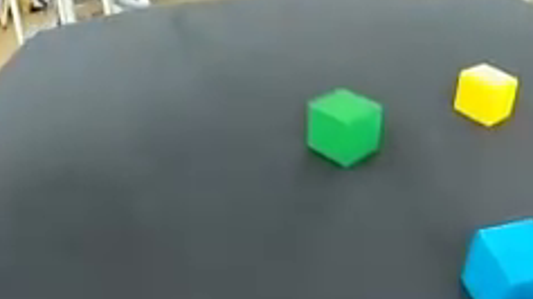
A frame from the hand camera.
In the wrist camera image, does the green cube seen at (x=342, y=122) need to be moved right or left to be at the yellow cube seen at (x=484, y=88)?
right
Would the robot find the green cube seen at (x=342, y=122) too wide for its fingers, which open to 30 millimetres? (yes/no)
Yes
